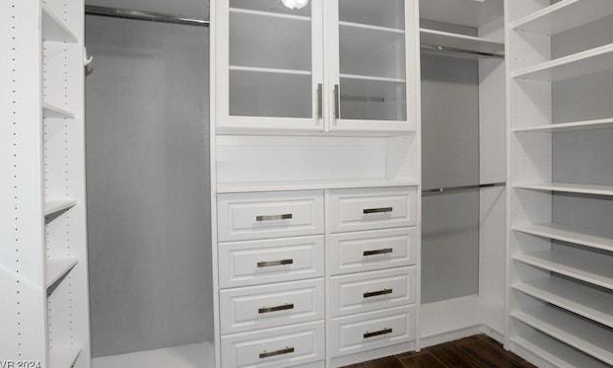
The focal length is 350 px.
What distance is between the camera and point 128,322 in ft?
6.54

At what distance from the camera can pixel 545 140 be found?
7.06 ft

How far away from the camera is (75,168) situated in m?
1.48

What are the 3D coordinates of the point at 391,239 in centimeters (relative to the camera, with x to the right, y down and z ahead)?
(48, 31, 198)

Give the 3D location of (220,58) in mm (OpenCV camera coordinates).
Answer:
(-405, -588, 1659)

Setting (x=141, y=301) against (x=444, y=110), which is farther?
(x=444, y=110)

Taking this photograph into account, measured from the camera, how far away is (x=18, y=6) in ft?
3.29

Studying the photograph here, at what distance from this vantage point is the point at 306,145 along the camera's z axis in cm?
216

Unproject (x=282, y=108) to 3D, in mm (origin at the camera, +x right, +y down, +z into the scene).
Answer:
(-123, -386, 1799)

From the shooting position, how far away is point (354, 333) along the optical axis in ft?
6.30

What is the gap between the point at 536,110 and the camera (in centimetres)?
210

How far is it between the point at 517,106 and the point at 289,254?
1557mm

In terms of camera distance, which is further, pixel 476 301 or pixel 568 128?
pixel 476 301

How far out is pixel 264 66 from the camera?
1787 millimetres

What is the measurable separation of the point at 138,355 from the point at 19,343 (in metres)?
1.07

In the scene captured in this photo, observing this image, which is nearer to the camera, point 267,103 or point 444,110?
point 267,103

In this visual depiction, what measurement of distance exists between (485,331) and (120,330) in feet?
7.26

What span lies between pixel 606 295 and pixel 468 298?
2.94 ft

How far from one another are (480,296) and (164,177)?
2.40 m

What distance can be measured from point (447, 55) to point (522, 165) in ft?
3.06

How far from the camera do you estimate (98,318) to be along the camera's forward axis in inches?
76.8
